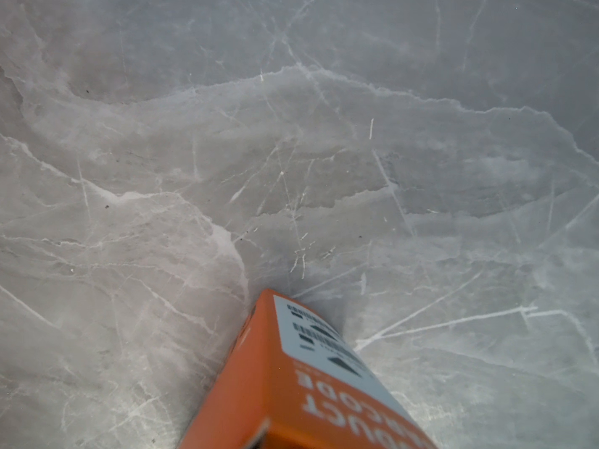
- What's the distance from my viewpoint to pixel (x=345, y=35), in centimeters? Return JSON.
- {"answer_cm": 17.5}
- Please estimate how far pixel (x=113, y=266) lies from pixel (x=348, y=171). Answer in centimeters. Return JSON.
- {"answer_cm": 14.6}
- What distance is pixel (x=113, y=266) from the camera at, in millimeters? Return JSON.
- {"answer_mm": 153}
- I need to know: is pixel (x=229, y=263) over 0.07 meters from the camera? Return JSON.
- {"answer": true}
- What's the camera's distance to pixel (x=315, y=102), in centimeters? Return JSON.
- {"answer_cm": 17.0}
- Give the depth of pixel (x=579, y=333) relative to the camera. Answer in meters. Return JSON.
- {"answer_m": 0.173}
